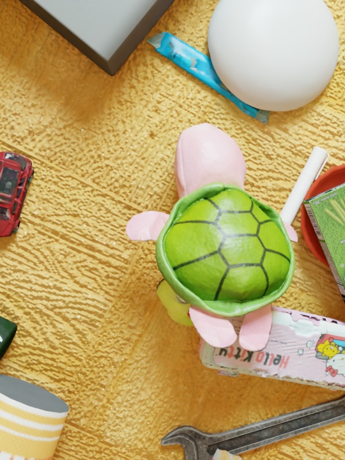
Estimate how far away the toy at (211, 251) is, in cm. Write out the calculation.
Opposite edges: (195, 125), (260, 350)
True size across the view ≈ 23.3 cm
Apparent size = √((260 - 195)² + (350 - 125)²) = 234 px
Focal length ≈ 590 px
Distance from the camera = focal length × true size / apparent size = 590 × 23.3 / 234 = 58.7 cm
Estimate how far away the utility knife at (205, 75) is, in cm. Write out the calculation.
Opposite edges: (153, 35), (269, 117)
True size across the view ≈ 15.5 cm
Apparent size = √((269 - 153)² + (117 - 35)²) = 142 px
Distance from the camera = focal length × true size / apparent size = 590 × 15.5 / 142 = 64.4 cm
